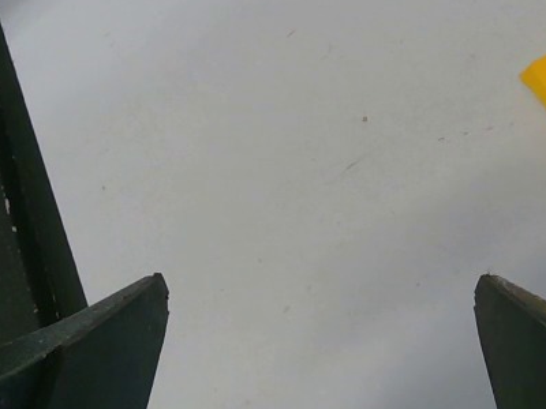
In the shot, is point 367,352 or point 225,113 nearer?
point 367,352

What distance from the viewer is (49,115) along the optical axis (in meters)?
0.501

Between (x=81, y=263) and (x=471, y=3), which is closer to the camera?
(x=471, y=3)

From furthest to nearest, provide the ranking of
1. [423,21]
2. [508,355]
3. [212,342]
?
[423,21] → [212,342] → [508,355]

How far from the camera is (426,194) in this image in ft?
1.138

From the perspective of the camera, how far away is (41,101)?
0.512m

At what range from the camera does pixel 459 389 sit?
29.8 cm

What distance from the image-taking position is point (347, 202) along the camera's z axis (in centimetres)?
36.5

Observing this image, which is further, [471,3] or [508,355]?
[471,3]

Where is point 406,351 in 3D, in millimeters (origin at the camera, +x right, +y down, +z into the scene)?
(81, 90, 316)

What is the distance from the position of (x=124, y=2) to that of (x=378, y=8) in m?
0.246

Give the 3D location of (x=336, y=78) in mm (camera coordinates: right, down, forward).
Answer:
(48, -95, 405)

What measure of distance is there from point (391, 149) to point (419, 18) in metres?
0.109

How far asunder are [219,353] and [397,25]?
0.896 feet

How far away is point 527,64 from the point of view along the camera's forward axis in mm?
353

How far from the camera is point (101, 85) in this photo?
1.612 feet

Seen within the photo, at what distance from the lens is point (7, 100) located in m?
0.536

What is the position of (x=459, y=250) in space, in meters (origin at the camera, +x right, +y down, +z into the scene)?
(0.117, 0.029, 0.326)

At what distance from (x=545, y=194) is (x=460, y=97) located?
90 millimetres

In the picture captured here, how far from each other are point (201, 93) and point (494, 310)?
358 millimetres

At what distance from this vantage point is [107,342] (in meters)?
0.111

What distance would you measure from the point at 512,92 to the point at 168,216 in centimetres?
26.4

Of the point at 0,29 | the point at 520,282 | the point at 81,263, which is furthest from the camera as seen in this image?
the point at 0,29
